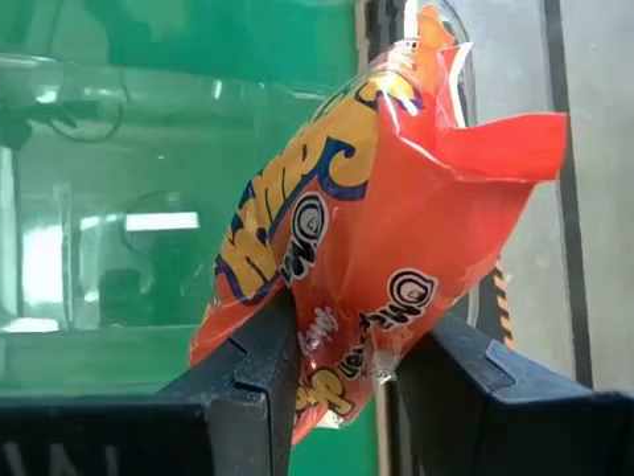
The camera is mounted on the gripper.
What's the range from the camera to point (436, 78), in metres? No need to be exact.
Roughly 0.08 m.
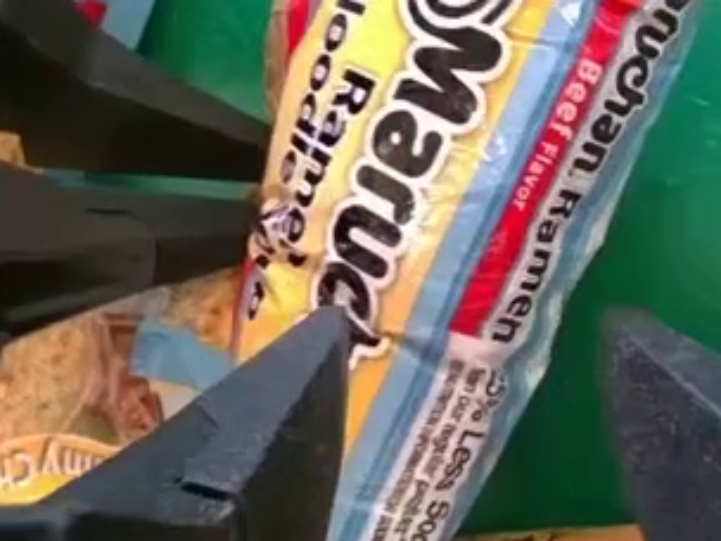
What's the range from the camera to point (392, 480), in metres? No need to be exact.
Roughly 0.12 m.
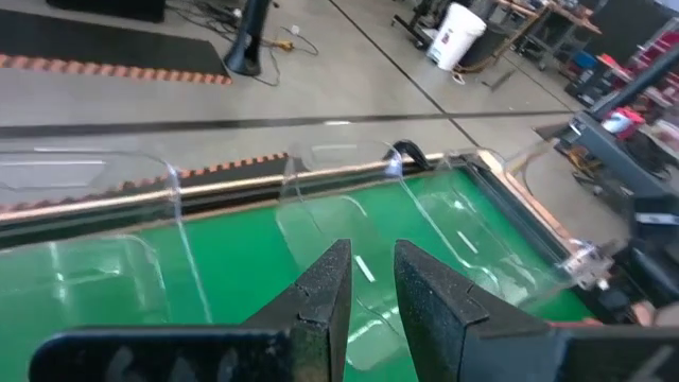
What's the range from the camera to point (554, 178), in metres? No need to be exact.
Roughly 3.19 m.
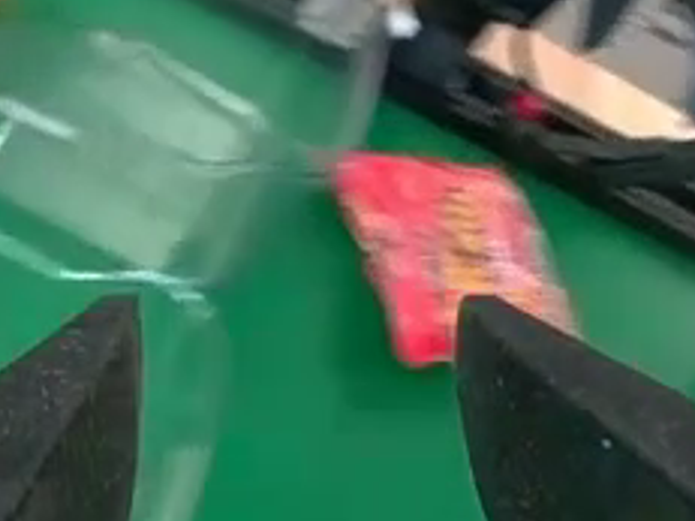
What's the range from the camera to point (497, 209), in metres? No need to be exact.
Roughly 0.55 m.
